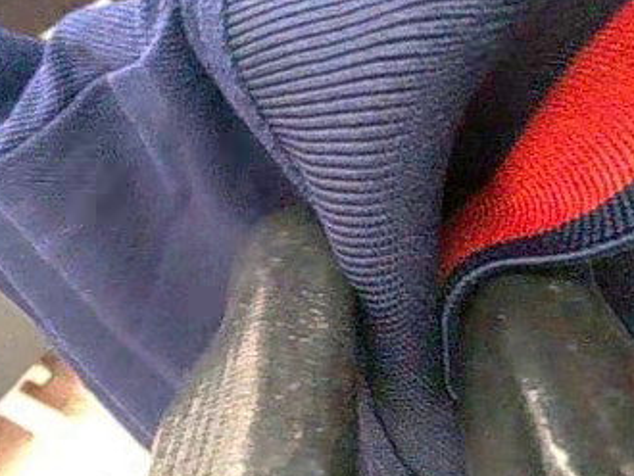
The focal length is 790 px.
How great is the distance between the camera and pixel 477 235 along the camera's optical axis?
0.076 meters

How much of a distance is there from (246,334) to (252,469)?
1.2 centimetres

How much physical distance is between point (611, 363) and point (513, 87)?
0.025 meters

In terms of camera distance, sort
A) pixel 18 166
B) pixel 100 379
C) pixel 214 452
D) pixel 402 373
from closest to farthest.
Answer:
1. pixel 214 452
2. pixel 402 373
3. pixel 18 166
4. pixel 100 379

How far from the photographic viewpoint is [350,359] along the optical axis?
67 millimetres

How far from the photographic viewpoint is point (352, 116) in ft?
0.217

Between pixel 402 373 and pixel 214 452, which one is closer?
pixel 214 452

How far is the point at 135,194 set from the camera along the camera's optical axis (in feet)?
0.362

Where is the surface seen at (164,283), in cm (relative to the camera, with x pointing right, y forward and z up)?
(-2.3, 12.1, -0.7)

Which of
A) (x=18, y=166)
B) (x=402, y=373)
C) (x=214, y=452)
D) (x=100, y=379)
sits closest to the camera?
(x=214, y=452)

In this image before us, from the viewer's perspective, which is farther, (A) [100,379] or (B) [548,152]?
(A) [100,379]

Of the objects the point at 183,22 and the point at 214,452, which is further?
the point at 183,22

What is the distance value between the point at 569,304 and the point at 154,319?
7.9 cm

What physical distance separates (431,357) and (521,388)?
1.7 cm

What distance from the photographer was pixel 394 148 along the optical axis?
0.067 metres

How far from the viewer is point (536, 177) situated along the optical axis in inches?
2.88

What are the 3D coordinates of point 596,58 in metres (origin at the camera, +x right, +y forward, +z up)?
(0.023, 0.064, 0.015)

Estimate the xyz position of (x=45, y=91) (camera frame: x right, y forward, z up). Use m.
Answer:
(-0.035, 0.102, 0.019)

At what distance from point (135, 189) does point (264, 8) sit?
4.7 centimetres

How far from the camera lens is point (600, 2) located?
2.35 inches

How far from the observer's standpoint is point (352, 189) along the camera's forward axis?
0.070m

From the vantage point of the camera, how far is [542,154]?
2.85 inches
